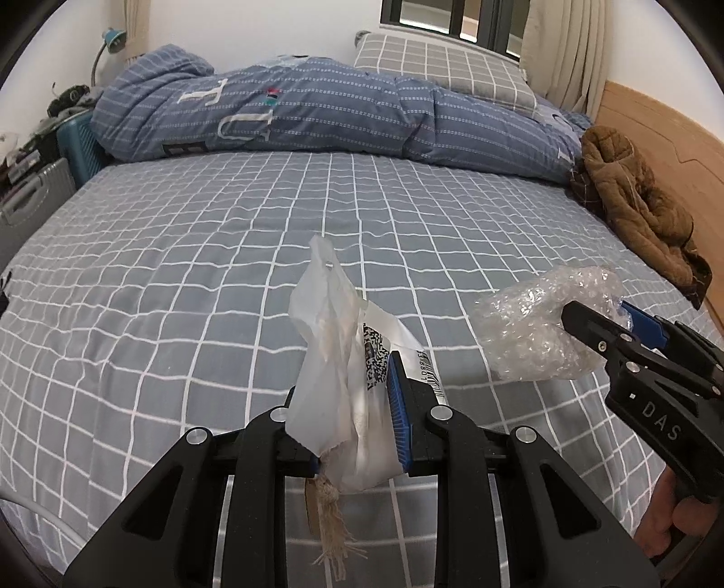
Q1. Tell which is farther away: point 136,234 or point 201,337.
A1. point 136,234

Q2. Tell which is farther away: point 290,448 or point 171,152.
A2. point 171,152

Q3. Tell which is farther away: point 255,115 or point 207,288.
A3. point 255,115

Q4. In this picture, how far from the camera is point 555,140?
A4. 62.8 centimetres

